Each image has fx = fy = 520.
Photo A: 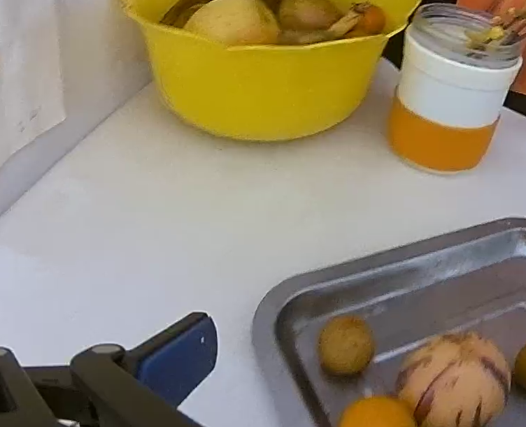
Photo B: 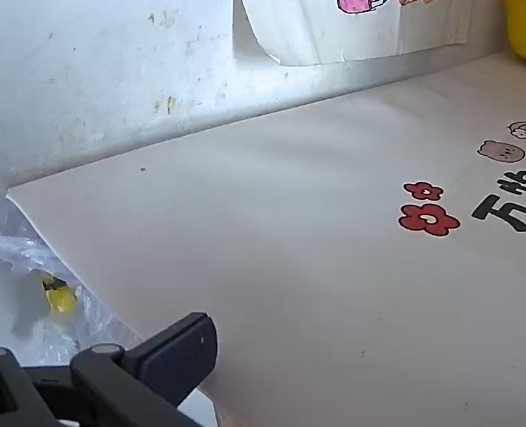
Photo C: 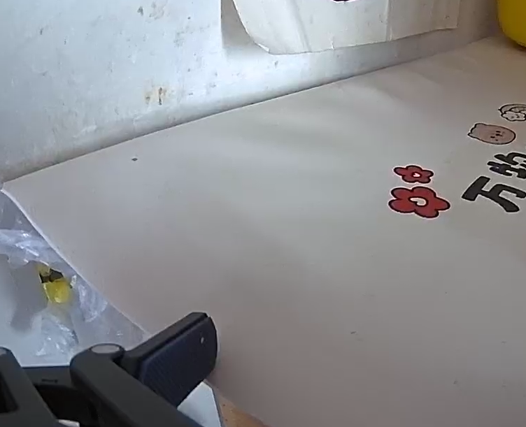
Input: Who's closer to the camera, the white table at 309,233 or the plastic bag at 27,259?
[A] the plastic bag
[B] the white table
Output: A
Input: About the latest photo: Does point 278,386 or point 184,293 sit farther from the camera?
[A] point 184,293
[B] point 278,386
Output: A
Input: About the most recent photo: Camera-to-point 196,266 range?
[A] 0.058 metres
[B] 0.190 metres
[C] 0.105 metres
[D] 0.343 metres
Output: B
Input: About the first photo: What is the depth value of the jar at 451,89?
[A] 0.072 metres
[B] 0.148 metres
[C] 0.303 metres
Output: C
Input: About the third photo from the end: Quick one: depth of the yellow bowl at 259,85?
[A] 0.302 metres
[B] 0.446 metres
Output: A
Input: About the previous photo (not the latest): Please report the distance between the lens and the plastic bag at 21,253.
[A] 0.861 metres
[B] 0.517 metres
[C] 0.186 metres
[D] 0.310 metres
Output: C
